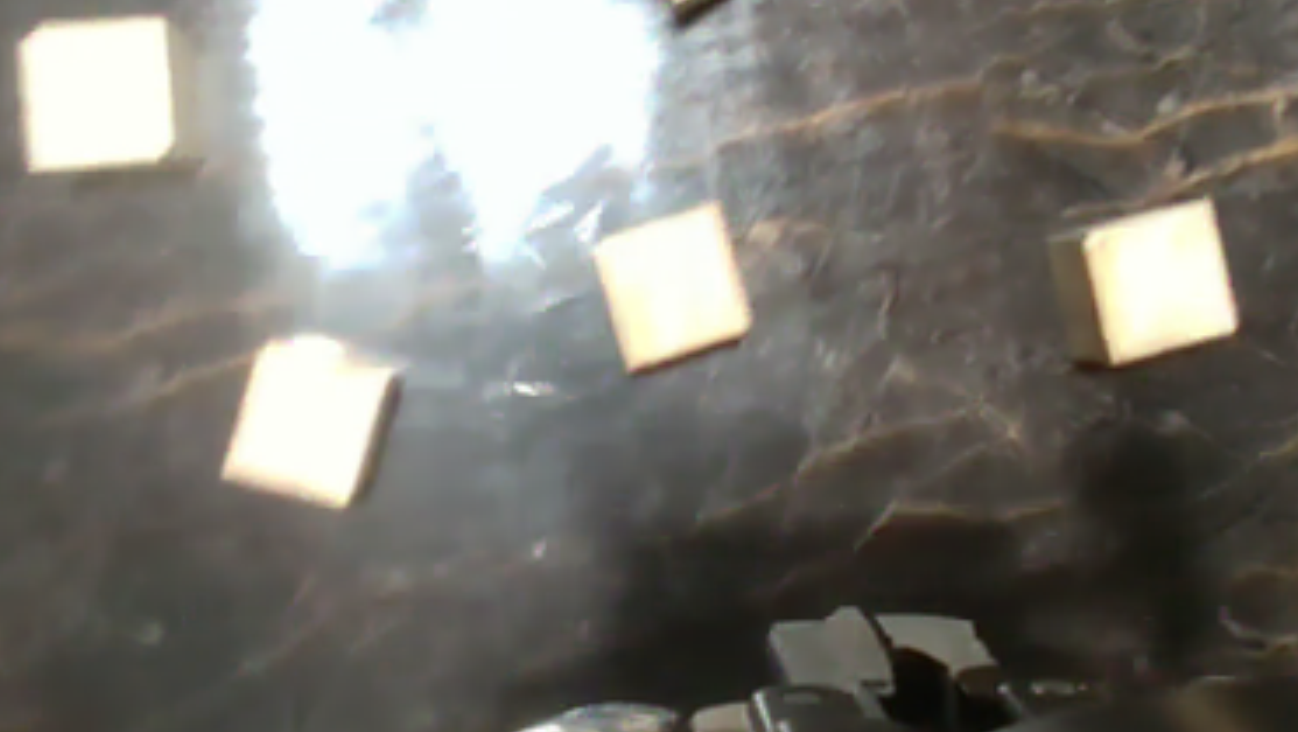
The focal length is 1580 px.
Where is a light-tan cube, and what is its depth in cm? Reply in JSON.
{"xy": [110, 99], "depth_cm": 36.1}
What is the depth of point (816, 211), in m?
0.395
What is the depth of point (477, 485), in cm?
39.4
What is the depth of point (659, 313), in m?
0.365
